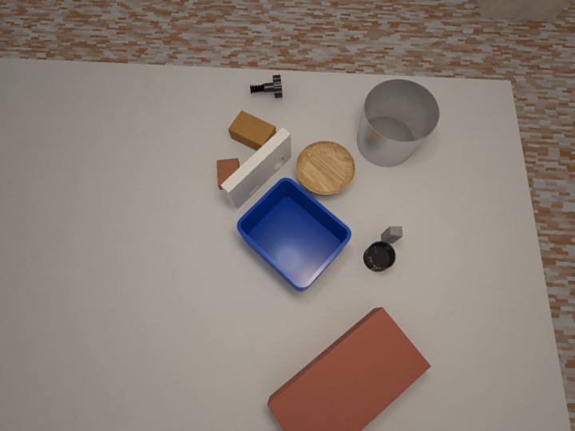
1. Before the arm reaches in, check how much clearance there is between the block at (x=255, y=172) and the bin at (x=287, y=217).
4.6 centimeters
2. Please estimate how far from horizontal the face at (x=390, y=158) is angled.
85 deg
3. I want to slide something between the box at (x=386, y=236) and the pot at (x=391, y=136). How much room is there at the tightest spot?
14.2 centimeters
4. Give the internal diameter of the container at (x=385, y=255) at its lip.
4.8 centimeters
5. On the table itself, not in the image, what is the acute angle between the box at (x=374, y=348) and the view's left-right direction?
37 deg
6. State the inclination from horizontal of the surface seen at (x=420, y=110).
87 deg
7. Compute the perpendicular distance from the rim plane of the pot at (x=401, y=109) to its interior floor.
10.7 centimeters
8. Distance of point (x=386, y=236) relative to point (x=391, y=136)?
24.0 centimeters
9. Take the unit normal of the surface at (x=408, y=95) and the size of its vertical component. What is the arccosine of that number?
87 deg
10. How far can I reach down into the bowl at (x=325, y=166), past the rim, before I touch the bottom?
2.5 centimeters
